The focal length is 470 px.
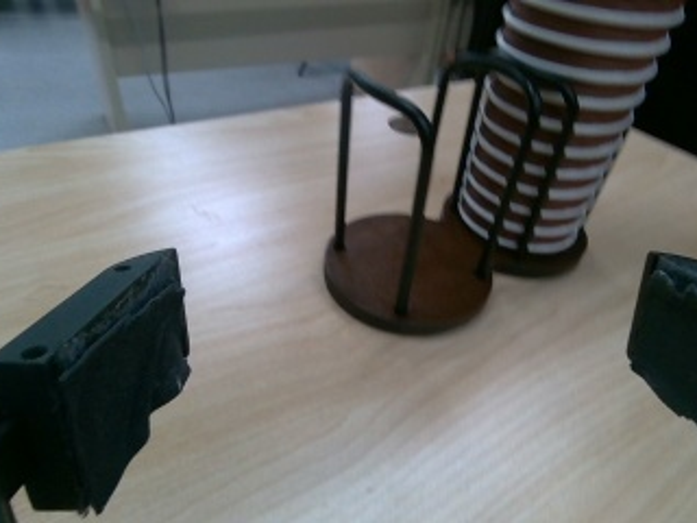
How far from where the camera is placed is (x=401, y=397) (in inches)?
9.37

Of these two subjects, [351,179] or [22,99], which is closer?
[351,179]

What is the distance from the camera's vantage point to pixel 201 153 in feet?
1.352

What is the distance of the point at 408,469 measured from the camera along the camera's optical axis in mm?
209

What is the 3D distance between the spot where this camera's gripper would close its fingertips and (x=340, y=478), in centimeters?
12.6

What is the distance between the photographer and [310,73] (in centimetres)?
249.2

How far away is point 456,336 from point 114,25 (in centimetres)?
141.0

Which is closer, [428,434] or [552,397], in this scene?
[428,434]

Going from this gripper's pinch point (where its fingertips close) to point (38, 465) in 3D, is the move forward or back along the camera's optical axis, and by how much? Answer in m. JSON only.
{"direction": "back", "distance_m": 0.050}

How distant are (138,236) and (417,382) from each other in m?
0.207

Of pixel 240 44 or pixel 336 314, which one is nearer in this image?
pixel 336 314

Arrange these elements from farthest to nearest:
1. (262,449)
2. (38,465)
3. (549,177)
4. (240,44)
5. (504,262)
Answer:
(240,44), (504,262), (549,177), (262,449), (38,465)

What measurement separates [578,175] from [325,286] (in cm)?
16.5

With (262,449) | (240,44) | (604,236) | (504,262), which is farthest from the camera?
(240,44)

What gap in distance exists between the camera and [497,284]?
1.018ft

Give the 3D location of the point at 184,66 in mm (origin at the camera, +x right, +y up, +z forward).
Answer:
(-500, 594, 1446)

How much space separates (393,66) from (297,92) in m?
0.492

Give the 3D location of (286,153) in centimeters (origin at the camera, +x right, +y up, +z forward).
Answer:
(-5.5, 9.7, 42.5)

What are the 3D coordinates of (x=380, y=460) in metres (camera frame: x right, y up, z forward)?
(0.014, -0.089, 0.211)

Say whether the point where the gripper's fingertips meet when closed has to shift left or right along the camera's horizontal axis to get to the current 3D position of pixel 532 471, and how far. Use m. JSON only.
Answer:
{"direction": "right", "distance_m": 0.071}

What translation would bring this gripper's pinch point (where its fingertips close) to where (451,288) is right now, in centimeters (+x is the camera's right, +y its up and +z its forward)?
(5.1, -0.9, 17.2)

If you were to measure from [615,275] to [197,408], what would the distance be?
0.285m

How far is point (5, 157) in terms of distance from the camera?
0.382m

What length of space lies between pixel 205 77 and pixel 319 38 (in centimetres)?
90.2

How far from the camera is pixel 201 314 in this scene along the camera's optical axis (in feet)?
0.887

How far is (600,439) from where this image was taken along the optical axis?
0.746ft

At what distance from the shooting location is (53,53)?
2.338 m
